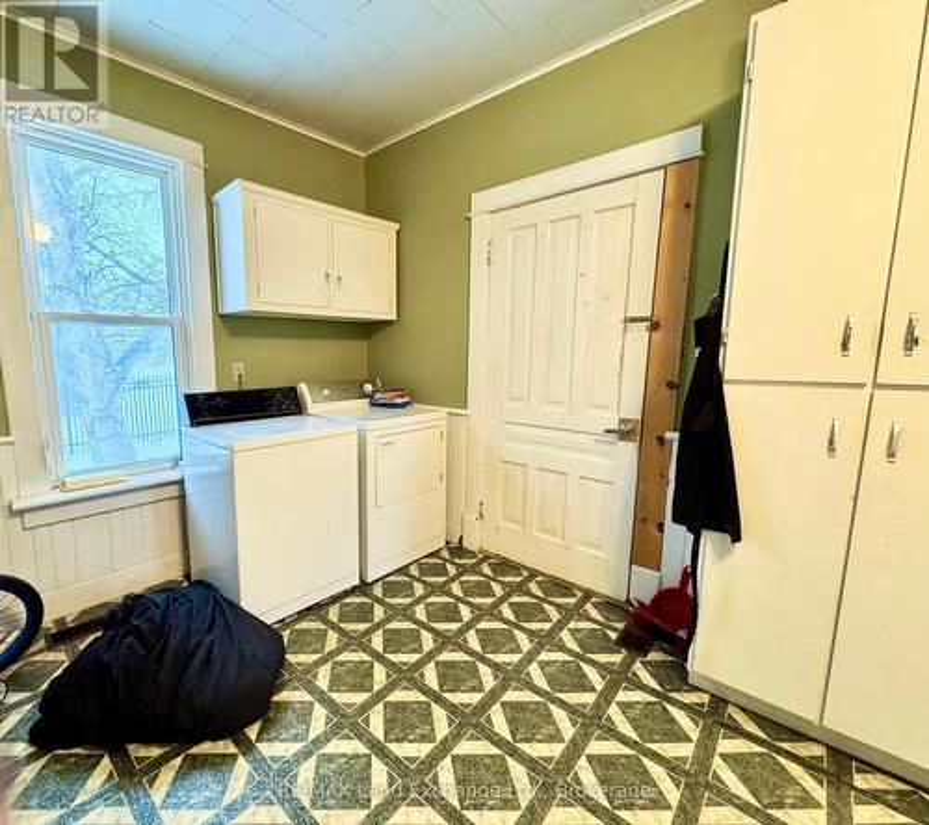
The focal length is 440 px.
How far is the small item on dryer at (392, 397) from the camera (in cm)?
287.2
